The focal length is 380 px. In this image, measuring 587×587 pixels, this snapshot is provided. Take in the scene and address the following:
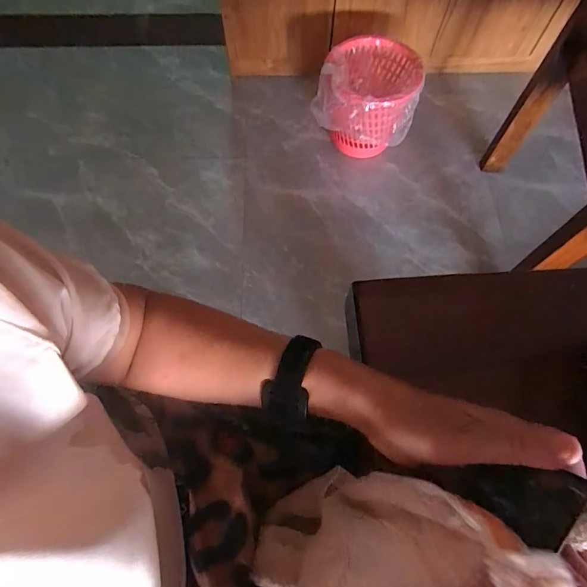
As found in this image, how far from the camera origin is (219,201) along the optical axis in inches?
47.75

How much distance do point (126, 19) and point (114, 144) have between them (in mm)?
709

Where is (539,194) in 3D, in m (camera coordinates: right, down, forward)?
(0.802, -0.324, 1.254)

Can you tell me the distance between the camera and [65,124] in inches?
52.86

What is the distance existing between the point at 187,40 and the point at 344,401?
185.7cm

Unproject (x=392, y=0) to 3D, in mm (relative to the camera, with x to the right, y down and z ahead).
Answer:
(324, -965, 1264)

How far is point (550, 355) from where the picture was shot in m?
0.339

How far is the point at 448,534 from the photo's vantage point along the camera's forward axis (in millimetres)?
218

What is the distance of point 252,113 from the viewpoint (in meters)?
1.325

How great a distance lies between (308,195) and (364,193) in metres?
0.176

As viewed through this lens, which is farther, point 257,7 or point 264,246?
point 257,7

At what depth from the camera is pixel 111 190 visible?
4.033 ft

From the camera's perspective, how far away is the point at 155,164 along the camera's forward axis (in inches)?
49.64

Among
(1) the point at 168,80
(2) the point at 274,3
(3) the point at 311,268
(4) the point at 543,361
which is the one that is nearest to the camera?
(4) the point at 543,361

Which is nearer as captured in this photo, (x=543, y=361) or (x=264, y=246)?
(x=543, y=361)

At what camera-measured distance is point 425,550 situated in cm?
22.2

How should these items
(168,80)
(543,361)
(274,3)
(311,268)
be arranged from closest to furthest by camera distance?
(543,361) → (311,268) → (274,3) → (168,80)

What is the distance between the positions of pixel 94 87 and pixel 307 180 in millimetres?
928

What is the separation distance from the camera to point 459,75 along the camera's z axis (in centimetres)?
150.9

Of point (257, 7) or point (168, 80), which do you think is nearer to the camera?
point (257, 7)

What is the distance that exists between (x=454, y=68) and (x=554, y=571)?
1.715m

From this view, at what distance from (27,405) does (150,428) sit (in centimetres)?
16.3

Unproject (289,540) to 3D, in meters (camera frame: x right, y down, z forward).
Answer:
(-0.004, 0.253, 0.394)
